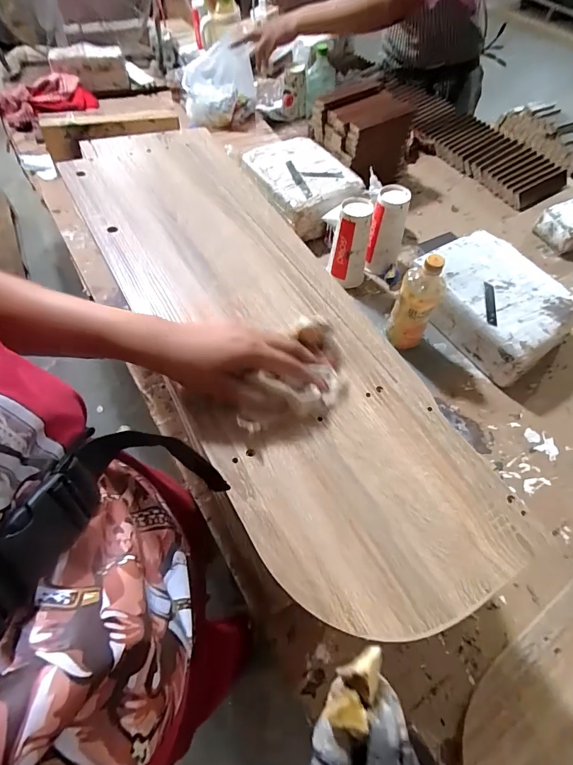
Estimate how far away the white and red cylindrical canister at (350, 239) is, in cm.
82.9
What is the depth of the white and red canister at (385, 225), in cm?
84.3
